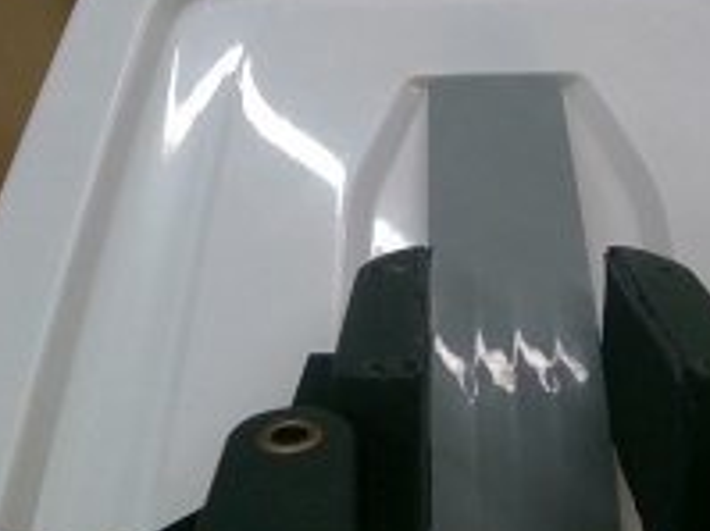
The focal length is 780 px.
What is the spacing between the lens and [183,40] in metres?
0.203

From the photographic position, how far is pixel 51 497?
0.126m

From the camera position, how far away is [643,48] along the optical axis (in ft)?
0.601

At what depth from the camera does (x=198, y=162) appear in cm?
18.2

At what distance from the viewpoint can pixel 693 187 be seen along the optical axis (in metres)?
0.160

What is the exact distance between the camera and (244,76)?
0.194 metres

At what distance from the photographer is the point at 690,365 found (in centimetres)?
7.0

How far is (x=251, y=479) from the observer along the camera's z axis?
6.5cm

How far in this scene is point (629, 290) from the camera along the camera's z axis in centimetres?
8.7
